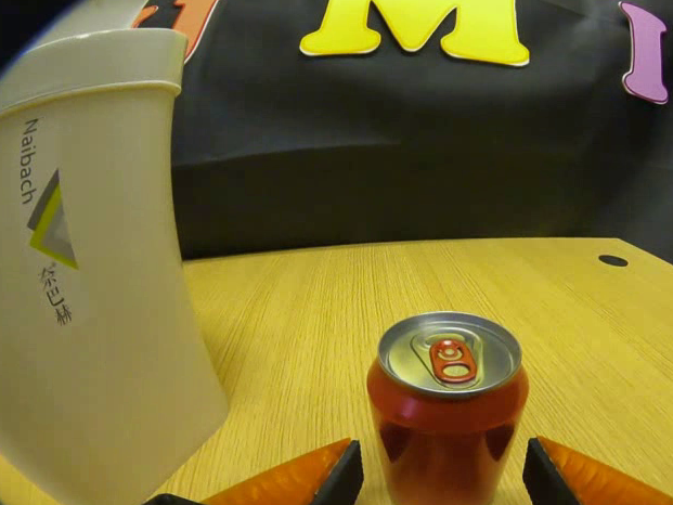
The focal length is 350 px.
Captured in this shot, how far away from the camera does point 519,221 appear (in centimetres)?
52.0

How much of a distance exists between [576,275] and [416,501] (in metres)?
0.405

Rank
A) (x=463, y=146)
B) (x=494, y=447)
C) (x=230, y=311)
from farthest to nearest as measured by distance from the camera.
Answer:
1. (x=463, y=146)
2. (x=230, y=311)
3. (x=494, y=447)

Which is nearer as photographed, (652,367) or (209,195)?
(652,367)

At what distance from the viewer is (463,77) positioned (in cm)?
43.7

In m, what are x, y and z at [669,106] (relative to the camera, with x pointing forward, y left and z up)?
(0.393, -0.590, 0.387)

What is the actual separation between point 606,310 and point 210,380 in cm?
39.7

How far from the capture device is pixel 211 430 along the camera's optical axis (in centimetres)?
21.2

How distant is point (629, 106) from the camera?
41.6 centimetres

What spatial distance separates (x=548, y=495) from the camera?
0.073 metres

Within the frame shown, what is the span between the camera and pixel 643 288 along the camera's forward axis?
1.059ft

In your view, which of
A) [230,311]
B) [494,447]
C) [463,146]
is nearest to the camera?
[494,447]

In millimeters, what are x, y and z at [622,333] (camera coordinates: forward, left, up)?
(244, -275, -82)

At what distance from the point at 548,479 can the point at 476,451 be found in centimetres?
3.0

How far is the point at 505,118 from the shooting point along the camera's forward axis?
1.489ft

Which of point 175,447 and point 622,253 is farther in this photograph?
point 622,253

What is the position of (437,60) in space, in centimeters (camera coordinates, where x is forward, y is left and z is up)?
(43.0, -11.4, 33.1)

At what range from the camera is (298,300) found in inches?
15.67

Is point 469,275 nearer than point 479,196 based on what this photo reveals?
Yes

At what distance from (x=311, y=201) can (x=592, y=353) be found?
428 millimetres

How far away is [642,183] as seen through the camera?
46.8 cm

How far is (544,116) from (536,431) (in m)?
0.516
